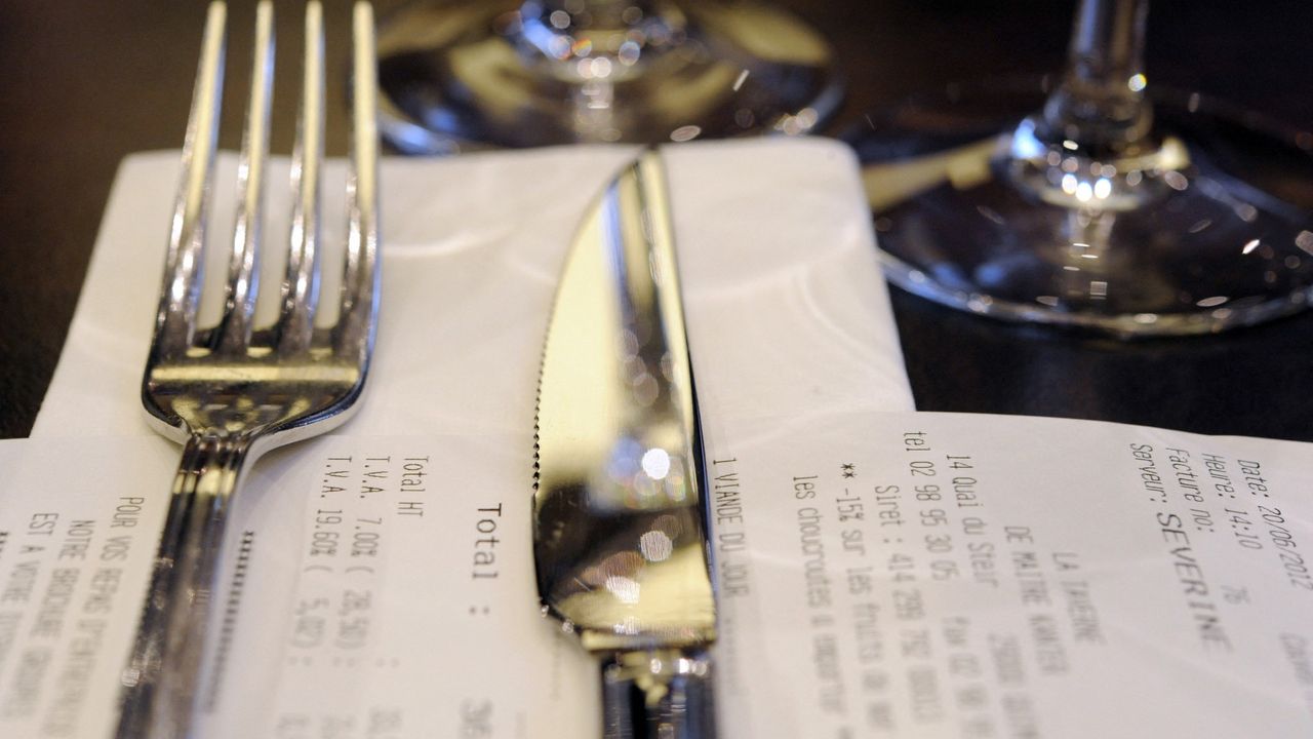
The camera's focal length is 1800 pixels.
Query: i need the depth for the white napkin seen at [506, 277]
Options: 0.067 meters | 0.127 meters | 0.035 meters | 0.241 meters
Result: 0.241 meters
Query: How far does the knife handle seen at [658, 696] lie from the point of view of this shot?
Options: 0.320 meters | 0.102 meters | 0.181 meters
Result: 0.181 meters
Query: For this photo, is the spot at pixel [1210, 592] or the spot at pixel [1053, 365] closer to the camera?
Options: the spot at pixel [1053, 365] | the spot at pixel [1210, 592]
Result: the spot at pixel [1210, 592]
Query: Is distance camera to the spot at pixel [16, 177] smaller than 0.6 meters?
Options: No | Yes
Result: Yes
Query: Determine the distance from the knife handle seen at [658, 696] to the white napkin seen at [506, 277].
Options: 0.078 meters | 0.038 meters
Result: 0.078 meters
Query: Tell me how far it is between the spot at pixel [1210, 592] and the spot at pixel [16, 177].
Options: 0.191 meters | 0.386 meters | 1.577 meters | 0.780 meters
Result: 0.191 meters
